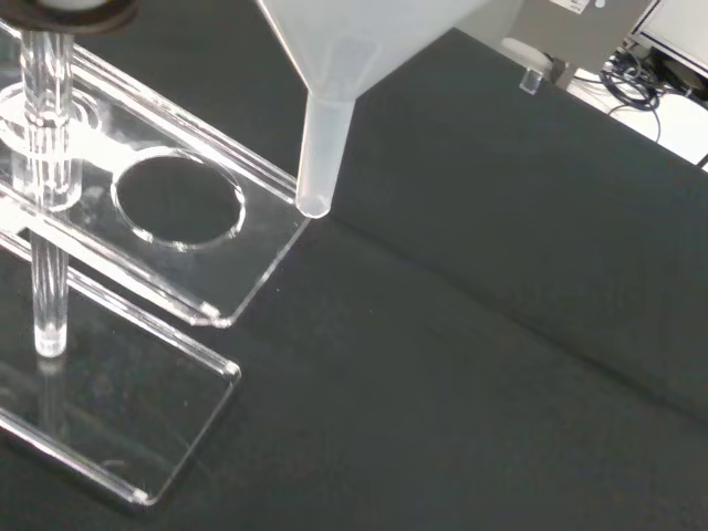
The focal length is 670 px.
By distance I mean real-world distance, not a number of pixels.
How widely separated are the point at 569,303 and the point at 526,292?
41mm

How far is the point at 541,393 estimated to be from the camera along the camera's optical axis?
0.500m

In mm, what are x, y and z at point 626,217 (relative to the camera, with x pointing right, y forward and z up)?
(259, 656, 48)

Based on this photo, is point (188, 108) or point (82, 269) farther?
point (188, 108)

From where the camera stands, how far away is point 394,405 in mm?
449

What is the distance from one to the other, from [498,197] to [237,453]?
33.4 centimetres

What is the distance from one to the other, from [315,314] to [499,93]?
35.7cm

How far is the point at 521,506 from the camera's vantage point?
1.454 ft

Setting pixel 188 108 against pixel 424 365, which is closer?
pixel 424 365

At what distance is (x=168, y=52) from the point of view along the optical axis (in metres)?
0.552

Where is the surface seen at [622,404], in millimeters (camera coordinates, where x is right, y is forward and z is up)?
(203, 523, -106)

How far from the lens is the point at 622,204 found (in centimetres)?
66.6

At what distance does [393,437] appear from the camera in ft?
1.430

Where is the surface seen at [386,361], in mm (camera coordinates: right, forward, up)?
(20, 466, -65)

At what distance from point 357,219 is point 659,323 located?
11.10 inches

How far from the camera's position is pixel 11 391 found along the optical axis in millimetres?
368

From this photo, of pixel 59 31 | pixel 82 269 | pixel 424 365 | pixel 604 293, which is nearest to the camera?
pixel 59 31

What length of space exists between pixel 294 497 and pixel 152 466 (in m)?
0.082

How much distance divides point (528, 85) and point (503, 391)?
14.70 inches

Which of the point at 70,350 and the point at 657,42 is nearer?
the point at 70,350

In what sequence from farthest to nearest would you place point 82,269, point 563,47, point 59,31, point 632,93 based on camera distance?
point 632,93, point 563,47, point 82,269, point 59,31

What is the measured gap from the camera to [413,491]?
16.54 inches

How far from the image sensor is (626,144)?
2.389 feet
